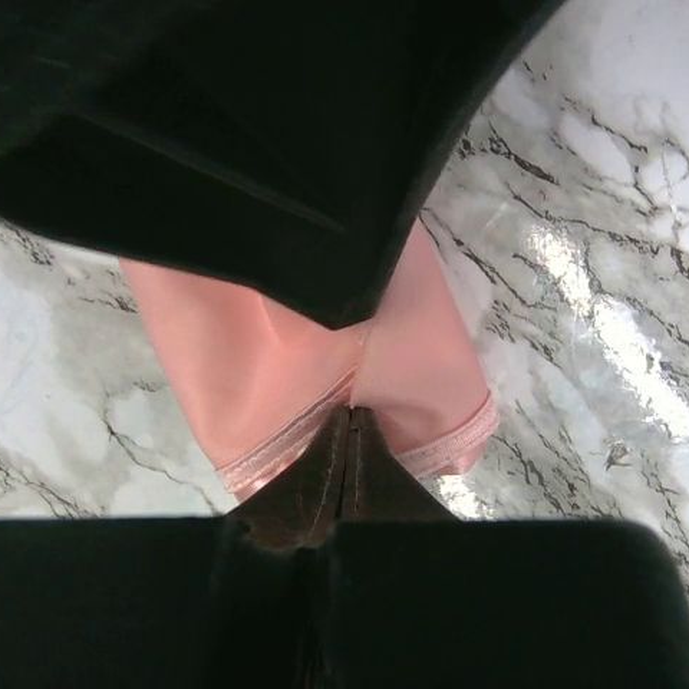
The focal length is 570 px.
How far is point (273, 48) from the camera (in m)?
0.061
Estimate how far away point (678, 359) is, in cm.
15.7
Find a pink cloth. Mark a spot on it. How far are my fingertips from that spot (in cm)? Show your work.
Where the fingertips would meet: at (352, 422), depth ≈ 14.9 cm
Pink cloth: at (259, 373), depth ≈ 15.8 cm
Forward = object depth - fingertip depth = 15.8 - 14.9 = 0.9 cm
Right of the fingertips ≈ -2.7 cm
Down from the fingertips ≈ -1.2 cm
Total distance = sqrt(forward^2 + right^2 + down^2) = sqrt(0.9^2 + (-2.7)^2 + (-1.2)^2) = 3.1 cm
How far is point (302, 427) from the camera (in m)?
0.155
